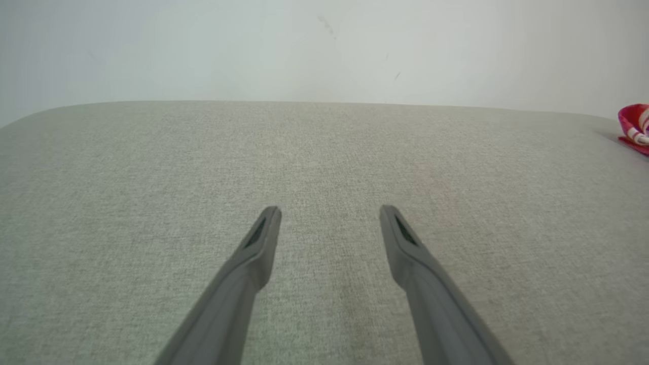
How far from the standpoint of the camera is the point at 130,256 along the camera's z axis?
0.448ft

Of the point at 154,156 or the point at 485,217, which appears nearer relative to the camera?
the point at 485,217

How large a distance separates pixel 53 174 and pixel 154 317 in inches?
6.59

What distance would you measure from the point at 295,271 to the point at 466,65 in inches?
23.18

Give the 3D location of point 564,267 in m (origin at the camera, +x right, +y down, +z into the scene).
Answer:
(0.153, 0.059, 0.149)

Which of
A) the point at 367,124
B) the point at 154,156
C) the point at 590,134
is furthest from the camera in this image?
the point at 590,134

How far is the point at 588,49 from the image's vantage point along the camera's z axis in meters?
0.557

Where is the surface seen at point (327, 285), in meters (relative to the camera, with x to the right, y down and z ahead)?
(0.003, 0.058, 0.131)

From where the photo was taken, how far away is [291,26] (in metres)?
0.435

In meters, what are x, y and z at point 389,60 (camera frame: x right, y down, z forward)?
(0.137, -0.230, 0.498)

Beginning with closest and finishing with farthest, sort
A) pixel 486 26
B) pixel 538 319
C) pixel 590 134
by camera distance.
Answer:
pixel 538 319
pixel 590 134
pixel 486 26

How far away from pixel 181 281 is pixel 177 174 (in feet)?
0.306

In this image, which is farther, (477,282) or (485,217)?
(485,217)

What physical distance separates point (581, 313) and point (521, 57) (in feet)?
2.013

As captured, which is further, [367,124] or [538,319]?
[367,124]

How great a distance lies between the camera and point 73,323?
0.110 meters

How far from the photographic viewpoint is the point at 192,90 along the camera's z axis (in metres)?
0.476

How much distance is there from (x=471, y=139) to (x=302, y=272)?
0.232 metres

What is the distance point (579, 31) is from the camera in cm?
52.5

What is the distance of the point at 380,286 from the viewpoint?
13.2 cm

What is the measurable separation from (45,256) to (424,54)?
0.595 metres

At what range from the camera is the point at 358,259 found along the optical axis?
14.3 centimetres

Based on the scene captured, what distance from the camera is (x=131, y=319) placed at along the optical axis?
0.113 meters
